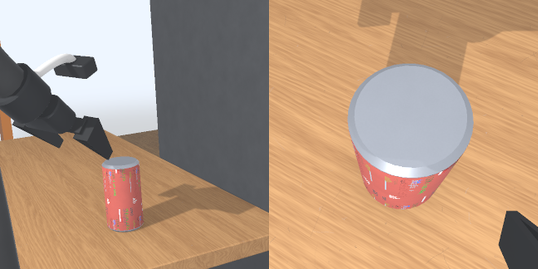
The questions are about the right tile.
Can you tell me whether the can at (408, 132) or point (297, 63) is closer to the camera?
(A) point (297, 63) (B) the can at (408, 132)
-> B
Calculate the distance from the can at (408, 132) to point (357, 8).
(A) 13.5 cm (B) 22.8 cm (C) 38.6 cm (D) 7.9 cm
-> B
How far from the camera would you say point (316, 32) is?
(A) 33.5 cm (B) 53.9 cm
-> A
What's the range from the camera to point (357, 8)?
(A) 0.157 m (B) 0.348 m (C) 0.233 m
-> B
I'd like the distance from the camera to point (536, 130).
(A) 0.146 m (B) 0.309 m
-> B
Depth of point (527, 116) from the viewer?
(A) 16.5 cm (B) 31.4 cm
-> B
